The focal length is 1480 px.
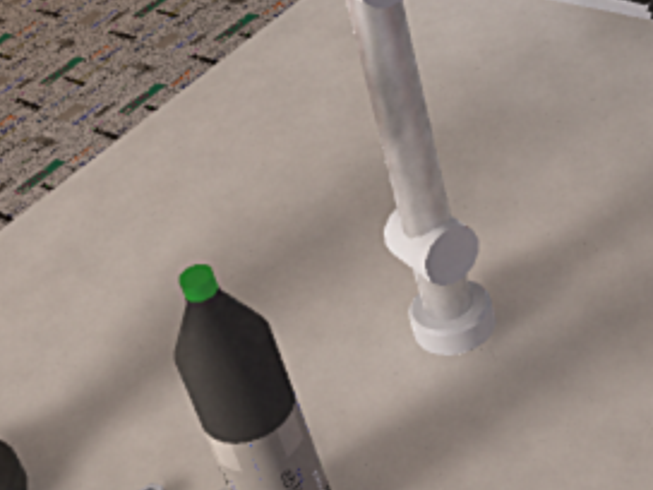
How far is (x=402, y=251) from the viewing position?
1.491 m

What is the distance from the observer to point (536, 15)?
6.590ft

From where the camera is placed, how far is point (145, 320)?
171.2 cm

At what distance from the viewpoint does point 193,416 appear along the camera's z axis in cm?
156.8

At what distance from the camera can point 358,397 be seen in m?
1.529
